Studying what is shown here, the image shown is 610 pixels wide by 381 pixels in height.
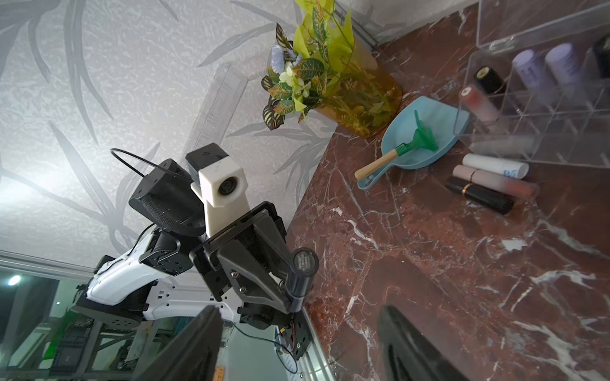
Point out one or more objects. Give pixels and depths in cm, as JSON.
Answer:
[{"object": "blue scoop", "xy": [402, 131], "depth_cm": 45.9}, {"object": "held lipstick", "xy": [302, 273], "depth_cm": 14.1}, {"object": "black lipstick", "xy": [478, 195], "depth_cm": 28.3}]

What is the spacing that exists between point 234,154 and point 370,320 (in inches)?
23.15

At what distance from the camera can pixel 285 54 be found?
497mm

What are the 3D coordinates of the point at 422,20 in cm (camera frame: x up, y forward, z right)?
(39.9, 53.6, 31.1)

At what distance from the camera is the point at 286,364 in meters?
0.52

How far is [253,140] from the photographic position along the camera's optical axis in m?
0.73

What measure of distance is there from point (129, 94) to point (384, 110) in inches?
26.70

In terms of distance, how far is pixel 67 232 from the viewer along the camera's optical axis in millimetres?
641

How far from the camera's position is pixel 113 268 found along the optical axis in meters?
0.35

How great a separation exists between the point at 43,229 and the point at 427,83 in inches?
42.10

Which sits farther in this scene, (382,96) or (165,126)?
(165,126)

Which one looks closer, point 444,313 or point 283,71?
point 444,313

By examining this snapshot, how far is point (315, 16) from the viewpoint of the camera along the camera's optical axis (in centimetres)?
37.4

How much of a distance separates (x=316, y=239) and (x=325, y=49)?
0.43 m

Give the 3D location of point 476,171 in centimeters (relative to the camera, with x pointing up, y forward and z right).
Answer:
(2.5, 29.4, 24.6)

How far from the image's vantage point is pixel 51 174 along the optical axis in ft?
1.94

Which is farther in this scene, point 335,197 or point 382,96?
point 335,197

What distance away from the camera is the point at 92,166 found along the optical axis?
2.023ft
